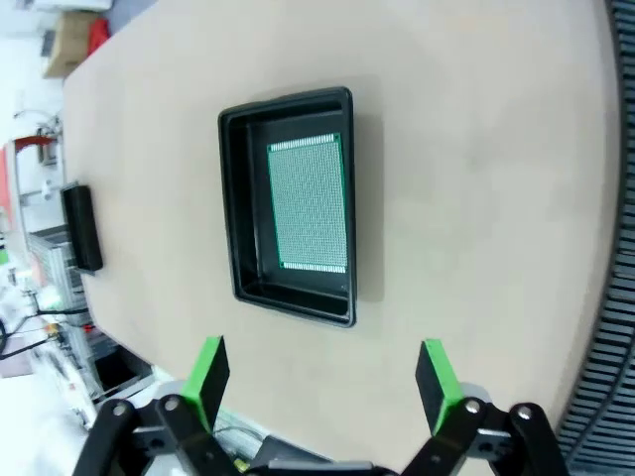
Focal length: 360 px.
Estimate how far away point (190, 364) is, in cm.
51.0
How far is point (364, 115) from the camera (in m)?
0.27
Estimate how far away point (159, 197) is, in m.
0.45
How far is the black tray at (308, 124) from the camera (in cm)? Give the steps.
Actual span ≈ 18.7 cm
Edge pixels: (285, 96), (289, 311)
Apparent span = √((289 - 285)² + (311 - 96)²) = 215 px
Depth = focal length · actual span / apparent span = 360 · 18.7 / 215 = 31.3 cm
